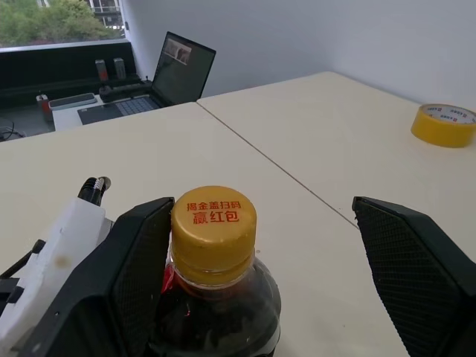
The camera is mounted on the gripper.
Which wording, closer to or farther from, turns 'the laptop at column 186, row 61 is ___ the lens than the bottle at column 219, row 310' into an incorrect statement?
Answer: Closer to.
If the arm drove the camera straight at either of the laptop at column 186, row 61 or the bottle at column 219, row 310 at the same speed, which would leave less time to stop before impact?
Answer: The bottle.
